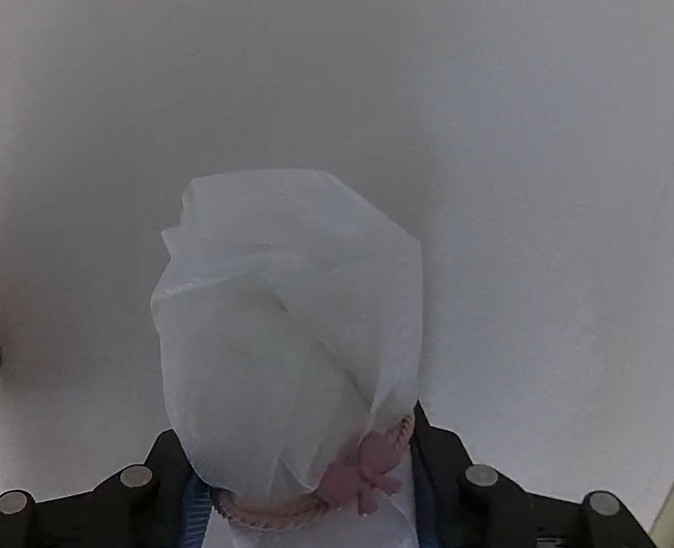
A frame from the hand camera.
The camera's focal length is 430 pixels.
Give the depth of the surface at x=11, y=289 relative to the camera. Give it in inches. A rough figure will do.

7 inches

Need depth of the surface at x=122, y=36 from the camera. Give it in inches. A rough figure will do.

7 inches

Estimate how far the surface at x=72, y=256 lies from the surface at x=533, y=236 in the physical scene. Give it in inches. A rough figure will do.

8 inches

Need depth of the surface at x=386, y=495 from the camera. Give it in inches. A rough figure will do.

3 inches

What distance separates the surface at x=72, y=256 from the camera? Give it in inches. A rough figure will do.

7 inches

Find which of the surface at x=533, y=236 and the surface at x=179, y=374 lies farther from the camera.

the surface at x=533, y=236

